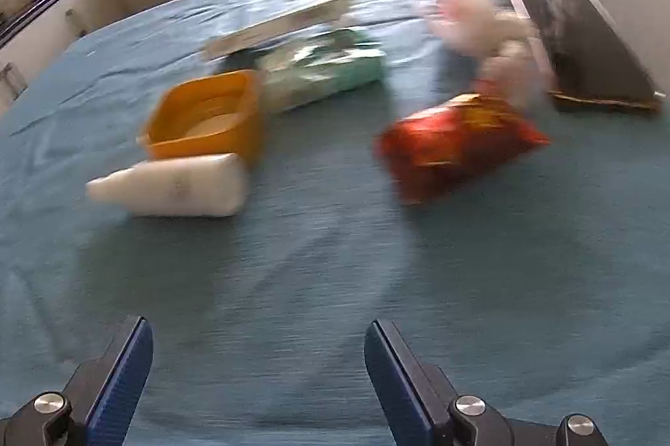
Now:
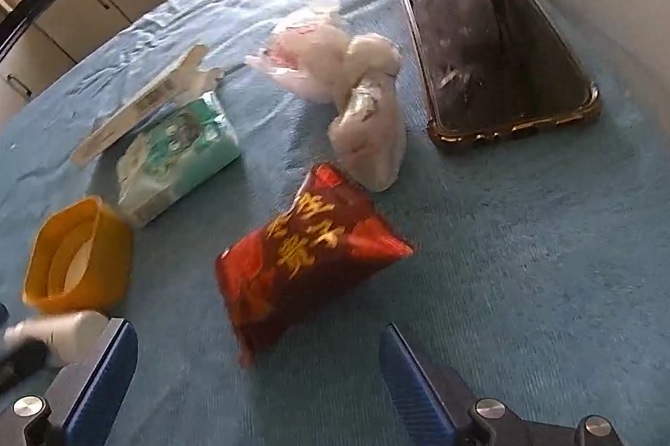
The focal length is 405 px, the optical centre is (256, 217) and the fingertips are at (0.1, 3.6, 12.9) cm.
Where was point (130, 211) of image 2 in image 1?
[277, 94]
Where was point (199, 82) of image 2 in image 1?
[343, 21]
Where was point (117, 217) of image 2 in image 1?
[262, 95]
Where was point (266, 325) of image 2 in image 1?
[441, 177]
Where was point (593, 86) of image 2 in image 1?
[659, 92]
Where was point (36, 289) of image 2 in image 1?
[158, 134]
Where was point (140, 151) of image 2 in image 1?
[290, 52]
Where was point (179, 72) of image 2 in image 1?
[334, 4]
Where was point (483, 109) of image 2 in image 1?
[582, 86]
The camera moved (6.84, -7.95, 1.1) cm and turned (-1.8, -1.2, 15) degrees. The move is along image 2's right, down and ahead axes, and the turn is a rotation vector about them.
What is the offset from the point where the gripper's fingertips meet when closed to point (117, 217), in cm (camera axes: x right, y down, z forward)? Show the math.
In image 1: (262, 95)
Lens distortion: small
Corrected for the turn = (262, 95) rotated by (1.8, 1.2, -15) degrees = (237, 83)
Disparity in y = 83 - 217 = -134 px
Pixels from centre = 83 - 217 = -134 px
Depth = (focal length * move down - pixels from centre * move ahead) / disparity = (405 * (-7.95) - (-134) * 1.1) / (-134) = (-3219.75 - (-147.4)) / (-134) = -3072.35 / (-134) = 22.9 cm
Right of the camera ≈ -8.2 cm
Down from the camera ≈ 0.0 cm
Offset = (right, down, depth) - fingertips = (-8.2, 0.0, 22.9) - (0.1, 3.6, 12.9) = (-8.3, -3.6, 10.0) cm
Between the fingers? no
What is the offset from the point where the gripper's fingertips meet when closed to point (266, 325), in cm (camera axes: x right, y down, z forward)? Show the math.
In image 1: (441, 177)
Lens distortion: significant, but it mostly cancels in the depth
Corrected for the turn = (441, 177) rotated by (1.8, 1.2, -15) degrees = (434, 115)
Disparity in y = 115 - 325 = -210 px
Pixels from centre = 115 - 217 = -102 px
Depth = (focal length * move down - pixels from centre * move ahead) / disparity = (405 * (-7.95) - (-102) * 1.1) / (-210) = (-3219.75 - (-112.2)) / (-210) = -3107.55 / (-210) = 14.8 cm
Right of the camera ≈ 0.4 cm
Down from the camera ≈ 4.1 cm
Offset = (right, down, depth) - fingertips = (0.4, 4.1, 14.8) - (0.1, 3.6, 12.9) = (0.3, 0.5, 1.9) cm
Between the fingers? no
